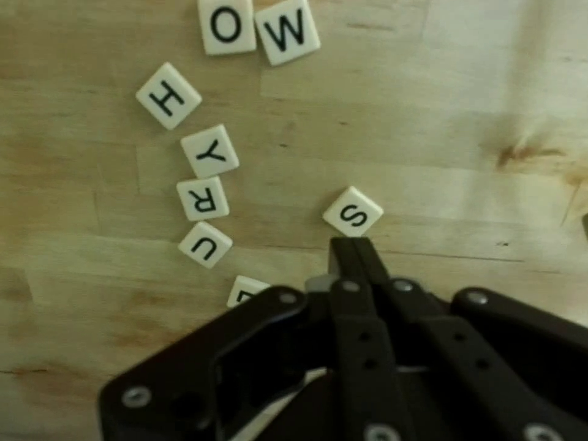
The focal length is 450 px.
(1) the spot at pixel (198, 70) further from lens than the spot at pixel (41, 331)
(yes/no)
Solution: No
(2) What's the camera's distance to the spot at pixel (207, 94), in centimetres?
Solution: About 17.3cm
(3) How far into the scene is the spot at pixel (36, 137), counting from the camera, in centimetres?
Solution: About 18.4cm
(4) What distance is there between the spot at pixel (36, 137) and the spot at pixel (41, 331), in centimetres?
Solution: About 11.5cm
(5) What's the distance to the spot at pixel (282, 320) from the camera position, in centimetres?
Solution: About 11.1cm
